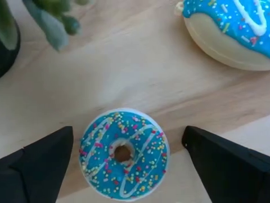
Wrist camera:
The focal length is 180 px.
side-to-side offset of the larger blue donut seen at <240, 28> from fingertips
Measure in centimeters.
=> 6.2 centimeters right.
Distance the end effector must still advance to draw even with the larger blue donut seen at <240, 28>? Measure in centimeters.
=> Roughly 1.7 centimeters.
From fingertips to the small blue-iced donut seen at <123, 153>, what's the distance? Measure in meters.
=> Roughly 0.012 meters.
